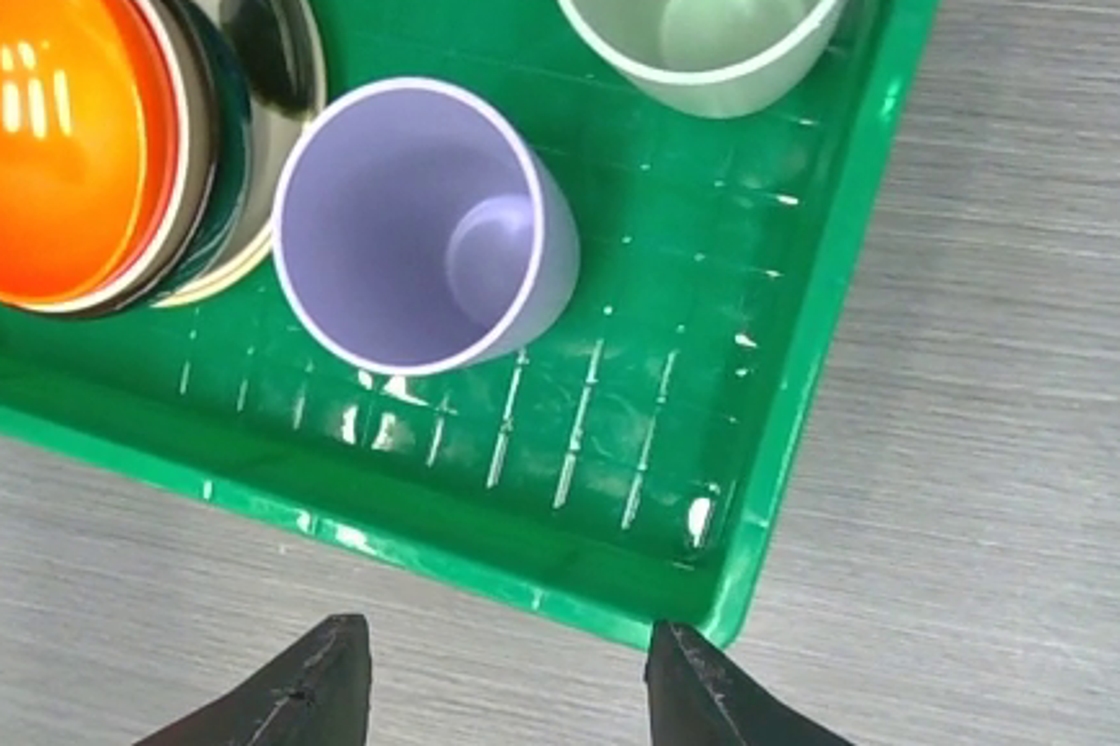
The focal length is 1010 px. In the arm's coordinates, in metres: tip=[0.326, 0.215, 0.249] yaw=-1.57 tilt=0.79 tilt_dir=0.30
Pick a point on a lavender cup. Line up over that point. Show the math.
Lavender cup: pixel (429, 254)
Where the gripper would land: (694, 492)
Offset right in the picture ≈ -0.093 m
Offset up in the picture ≈ 0.084 m
Picture right, in the arm's axes = (cos(yaw), sin(yaw)) = (cos(-1.57), sin(-1.57)) = (0.001, -1.000)
Picture up, in the arm's axes = (-sin(yaw), cos(yaw)) = (1.000, 0.001)
Move = offset right × picture right + offset up × picture up = -0.093 × (0.001, -1.000) + 0.084 × (1.000, 0.001) = (0.084, 0.093) m
Target = tip + move = (0.326, 0.215) + (0.084, 0.093) = (0.410, 0.308) m
Distance to move = √(0.084² + 0.093²) = 0.125 m
Lined up before moving (within 0.02 m)? 0.125 ≥ 0.02, so no
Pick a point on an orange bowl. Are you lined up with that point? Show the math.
Orange bowl: pixel (11, 78)
Where the gripper would land: (694, 492)
Offset right in the picture ≈ -0.201 m
Offset up in the picture ≈ 0.132 m
Picture right, in the arm's axes = (cos(yaw), sin(yaw)) = (cos(-1.57), sin(-1.57)) = (0.001, -1.000)
Picture up, in the arm's axes = (-sin(yaw), cos(yaw)) = (1.000, 0.001)
Move = offset right × picture right + offset up × picture up = -0.201 × (0.001, -1.000) + 0.132 × (1.000, 0.001) = (0.132, 0.201) m
Target = tip + move = (0.326, 0.215) + (0.132, 0.201) = (0.458, 0.416) m
Distance to move = √(0.132² + 0.201²) = 0.240 m
Lined up (within 0.02 m)? 0.240 ≥ 0.02, so no
